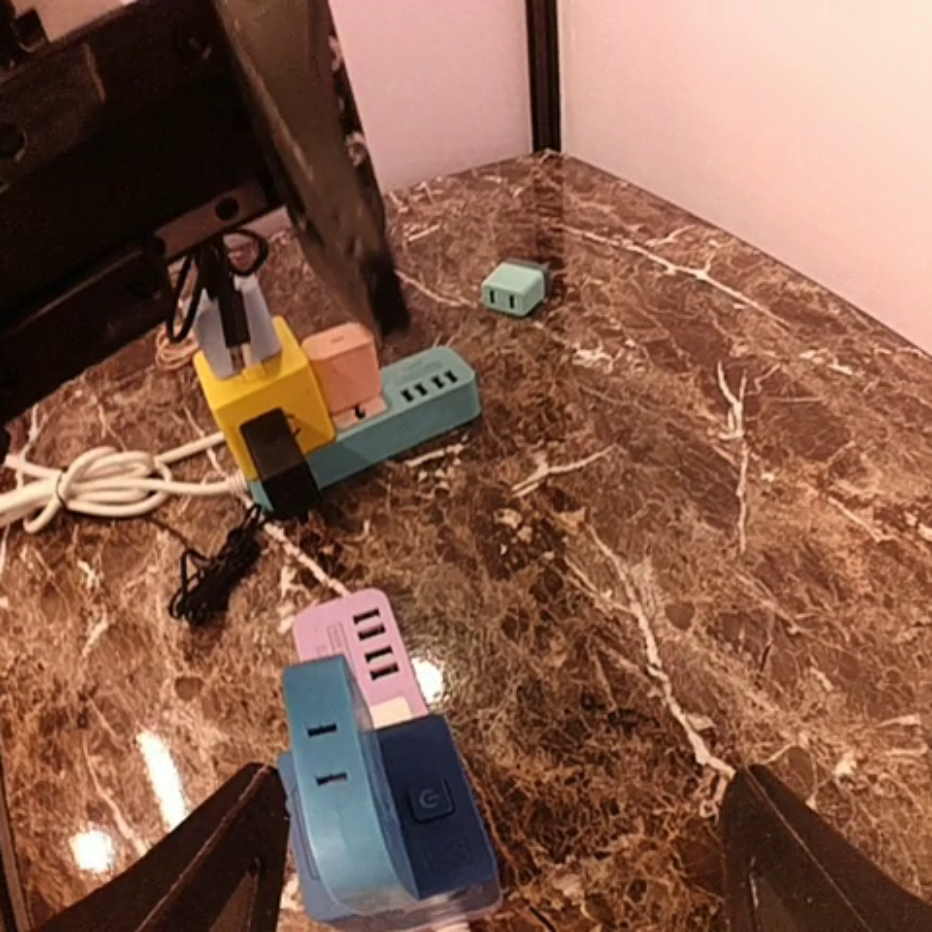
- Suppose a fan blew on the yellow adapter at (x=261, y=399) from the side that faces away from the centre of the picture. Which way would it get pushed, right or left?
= right
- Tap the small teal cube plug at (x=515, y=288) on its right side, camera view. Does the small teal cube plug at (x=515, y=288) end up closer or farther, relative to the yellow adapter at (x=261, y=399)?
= closer
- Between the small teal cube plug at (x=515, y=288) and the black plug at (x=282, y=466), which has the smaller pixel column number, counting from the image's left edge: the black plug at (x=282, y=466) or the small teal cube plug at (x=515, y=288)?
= the black plug
